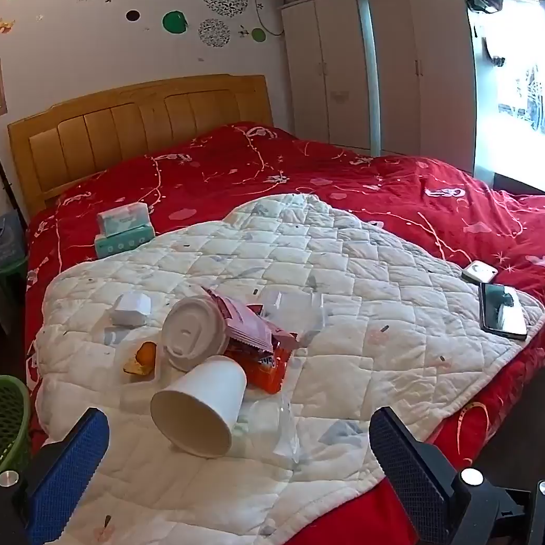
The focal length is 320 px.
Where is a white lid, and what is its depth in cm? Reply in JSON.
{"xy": [194, 336], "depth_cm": 36.2}
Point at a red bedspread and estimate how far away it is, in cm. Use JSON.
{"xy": [424, 201], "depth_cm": 88.4}
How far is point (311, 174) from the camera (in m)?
1.23
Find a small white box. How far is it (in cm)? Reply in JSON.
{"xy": [131, 312], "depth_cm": 44.5}
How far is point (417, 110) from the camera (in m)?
1.37
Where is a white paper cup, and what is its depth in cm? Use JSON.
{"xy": [197, 411], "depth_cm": 25.5}
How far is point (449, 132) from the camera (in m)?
1.28
